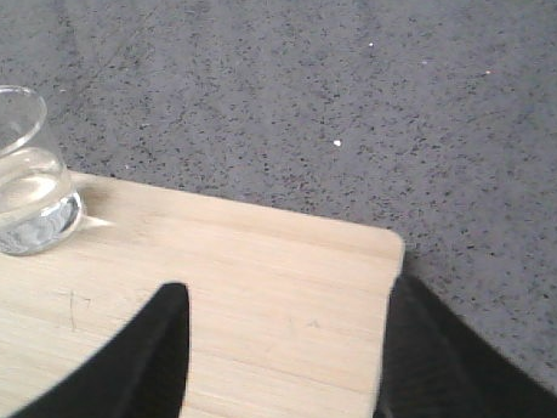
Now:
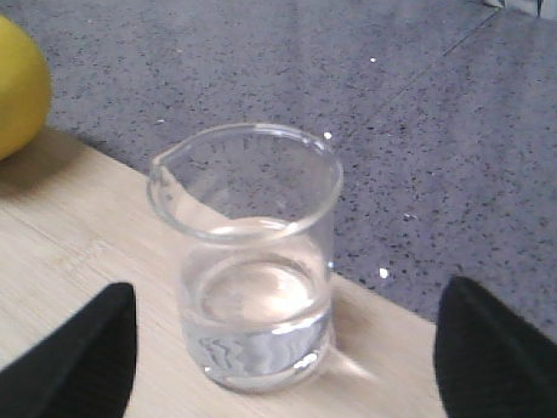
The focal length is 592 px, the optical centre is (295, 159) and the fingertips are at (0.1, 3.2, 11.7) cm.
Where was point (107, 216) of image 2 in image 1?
out of view
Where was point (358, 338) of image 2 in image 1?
[101, 206]
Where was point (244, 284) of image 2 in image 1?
[15, 191]
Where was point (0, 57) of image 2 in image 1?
out of view
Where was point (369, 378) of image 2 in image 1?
[109, 225]
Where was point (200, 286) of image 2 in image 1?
out of view
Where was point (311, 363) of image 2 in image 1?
[71, 228]
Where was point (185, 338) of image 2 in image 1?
out of view
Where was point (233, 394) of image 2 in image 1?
[22, 257]
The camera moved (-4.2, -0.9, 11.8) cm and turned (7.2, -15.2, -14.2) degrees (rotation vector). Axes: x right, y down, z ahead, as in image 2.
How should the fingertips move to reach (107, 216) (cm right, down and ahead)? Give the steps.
Same point in image 1: out of view, so can't triangulate
Depth by eye ≈ 22.7 cm
Right of the camera = (x - centre x) · depth / focal length = (107 - 295) · 22.7 / 592 = -7.2 cm
Down from the camera = (y - centre y) · depth / focal length = (216 - 159) · 22.7 / 592 = 2.2 cm
From the fingertips = (right, down, depth) - fingertips = (-7.2, 2.2, 22.7) - (0.1, 3.2, 11.7) = (-7.3, -1.0, 11.0) cm
Would closing now pinch that exact spot? no
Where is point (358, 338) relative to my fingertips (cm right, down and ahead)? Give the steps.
Same point in image 1: (101, 206)
Lens distortion: small
With the camera's turn undone = (101, 206) rotated by (-7.2, 15.2, 14.2) degrees = (248, 249)
Shift in x = 248 - 358 = -110 px
Pixels from centre = 248 - 295 = -47 px
Depth = (focal length · move right - pixels from centre · move ahead) / shift = (592 · (-4.2) - (-47) · 11.8) / (-110) = (-2486.4 - (-554.6)) / (-110) = -1931.8 / (-110) = 17.6 cm
Right of the camera = (x - centre x) · depth / focal length = (358 - 295) · 17.6 / 592 = 1.9 cm
Down from the camera = (y - centre y) · depth / focal length = (338 - 159) · 17.6 / 592 = 5.3 cm
From the fingertips = (right, down, depth) - fingertips = (1.9, 5.3, 17.6) - (0.1, 3.2, 11.7) = (1.8, 2.1, 5.9) cm
Would closing now pinch that exact spot? no
